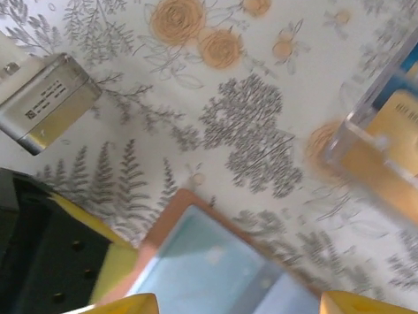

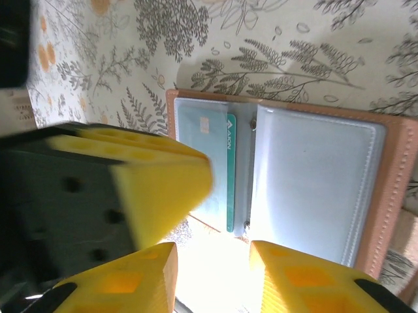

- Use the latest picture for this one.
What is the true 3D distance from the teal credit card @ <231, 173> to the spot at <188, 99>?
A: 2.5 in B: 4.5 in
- A
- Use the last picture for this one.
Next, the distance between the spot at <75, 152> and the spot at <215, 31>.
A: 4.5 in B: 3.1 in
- A
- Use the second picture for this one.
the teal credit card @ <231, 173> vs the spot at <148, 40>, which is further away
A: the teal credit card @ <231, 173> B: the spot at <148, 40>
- B
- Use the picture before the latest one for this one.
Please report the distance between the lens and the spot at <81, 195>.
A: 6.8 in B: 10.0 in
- B
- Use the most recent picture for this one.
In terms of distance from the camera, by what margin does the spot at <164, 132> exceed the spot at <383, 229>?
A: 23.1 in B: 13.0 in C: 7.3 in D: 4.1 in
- D
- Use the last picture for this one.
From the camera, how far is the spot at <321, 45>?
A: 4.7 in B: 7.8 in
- A
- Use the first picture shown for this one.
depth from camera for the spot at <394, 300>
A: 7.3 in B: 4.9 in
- A
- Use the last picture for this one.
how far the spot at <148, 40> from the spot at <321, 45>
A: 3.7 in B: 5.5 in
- B
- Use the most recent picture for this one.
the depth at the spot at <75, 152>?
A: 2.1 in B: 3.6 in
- B
